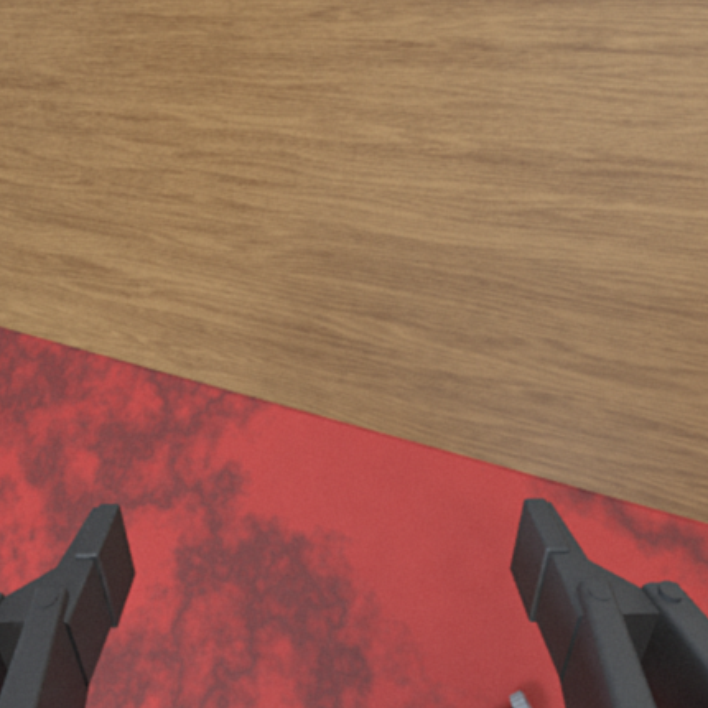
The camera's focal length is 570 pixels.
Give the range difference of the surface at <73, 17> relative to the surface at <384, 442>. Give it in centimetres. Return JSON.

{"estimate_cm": 115.7}

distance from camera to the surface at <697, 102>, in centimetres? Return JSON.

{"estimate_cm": 102.5}

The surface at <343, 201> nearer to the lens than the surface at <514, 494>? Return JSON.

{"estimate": false}

